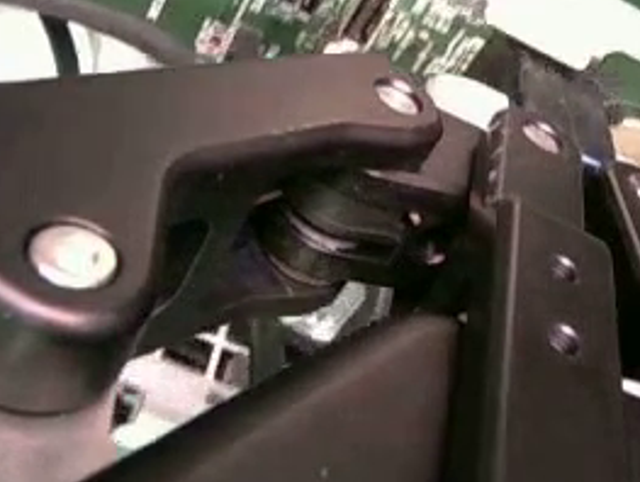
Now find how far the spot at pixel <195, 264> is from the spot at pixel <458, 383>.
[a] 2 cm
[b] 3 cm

[b] 3 cm

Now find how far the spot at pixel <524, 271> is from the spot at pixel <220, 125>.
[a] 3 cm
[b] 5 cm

[a] 3 cm

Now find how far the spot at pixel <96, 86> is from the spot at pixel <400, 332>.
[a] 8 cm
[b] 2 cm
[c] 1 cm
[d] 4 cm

[d] 4 cm

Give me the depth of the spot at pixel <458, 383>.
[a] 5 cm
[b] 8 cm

[b] 8 cm

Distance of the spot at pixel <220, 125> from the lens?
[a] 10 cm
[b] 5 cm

[a] 10 cm

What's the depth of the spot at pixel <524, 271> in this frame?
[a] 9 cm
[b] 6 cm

[a] 9 cm

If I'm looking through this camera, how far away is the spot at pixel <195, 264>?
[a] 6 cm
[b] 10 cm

[b] 10 cm

